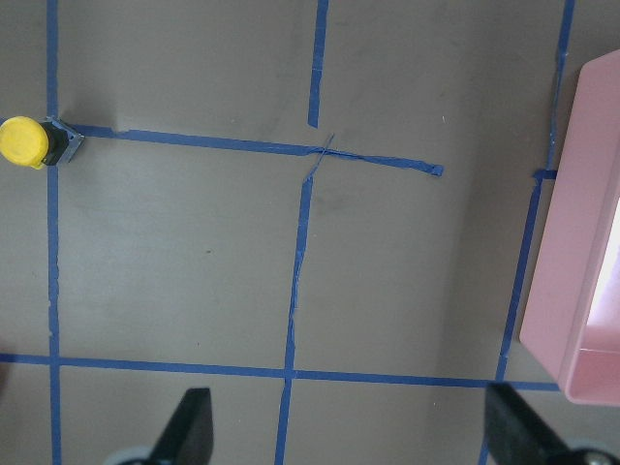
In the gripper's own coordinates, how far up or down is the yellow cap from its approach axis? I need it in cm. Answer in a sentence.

Moving 10.9 cm up aligns it.

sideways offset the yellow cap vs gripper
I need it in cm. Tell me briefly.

Something like 23.9 cm left.

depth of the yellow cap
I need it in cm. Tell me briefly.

Roughly 35.1 cm from the viewpoint.

